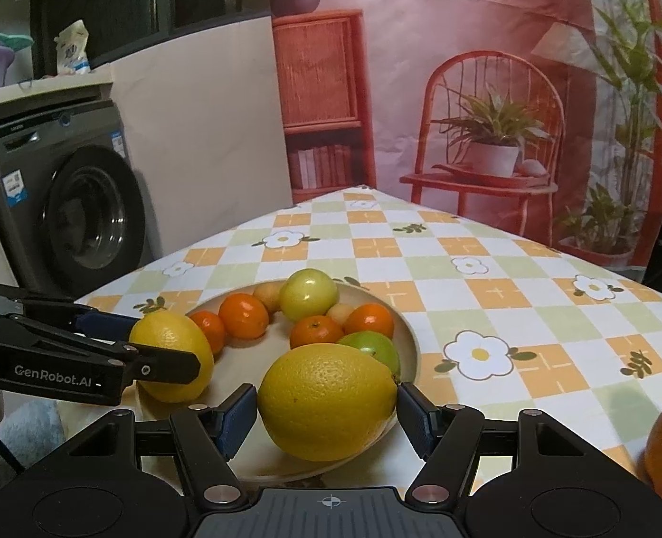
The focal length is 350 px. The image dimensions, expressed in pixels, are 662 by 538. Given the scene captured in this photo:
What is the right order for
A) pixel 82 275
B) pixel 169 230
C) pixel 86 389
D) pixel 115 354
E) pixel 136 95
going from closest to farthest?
pixel 86 389
pixel 115 354
pixel 82 275
pixel 136 95
pixel 169 230

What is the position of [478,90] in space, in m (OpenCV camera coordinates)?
(0.360, -0.449, 0.741)

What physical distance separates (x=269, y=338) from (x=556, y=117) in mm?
931

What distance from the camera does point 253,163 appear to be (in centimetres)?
115.3

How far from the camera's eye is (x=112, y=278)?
3.204 ft

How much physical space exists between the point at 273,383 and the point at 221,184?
1.180 m

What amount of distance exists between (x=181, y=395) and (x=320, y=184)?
0.743 meters

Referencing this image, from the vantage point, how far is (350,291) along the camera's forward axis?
11.66 inches

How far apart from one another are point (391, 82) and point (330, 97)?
147 mm

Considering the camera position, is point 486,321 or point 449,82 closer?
point 486,321

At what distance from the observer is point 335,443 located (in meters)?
0.118

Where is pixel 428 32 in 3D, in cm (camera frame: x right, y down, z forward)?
(22.8, -56.9, 68.2)

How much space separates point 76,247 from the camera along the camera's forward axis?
0.984 m

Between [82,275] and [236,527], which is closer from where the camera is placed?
[236,527]

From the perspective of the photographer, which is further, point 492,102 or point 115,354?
point 492,102

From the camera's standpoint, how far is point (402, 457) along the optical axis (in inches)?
7.10

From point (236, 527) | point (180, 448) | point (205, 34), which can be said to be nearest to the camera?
point (236, 527)

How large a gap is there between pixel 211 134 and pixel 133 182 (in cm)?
31.9

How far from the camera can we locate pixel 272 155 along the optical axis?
3.731 ft

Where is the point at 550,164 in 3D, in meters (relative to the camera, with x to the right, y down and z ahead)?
(0.597, -0.303, 0.811)

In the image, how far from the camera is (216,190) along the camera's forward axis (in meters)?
1.204

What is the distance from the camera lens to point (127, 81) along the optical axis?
100.2 centimetres

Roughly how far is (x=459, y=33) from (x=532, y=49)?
200 millimetres
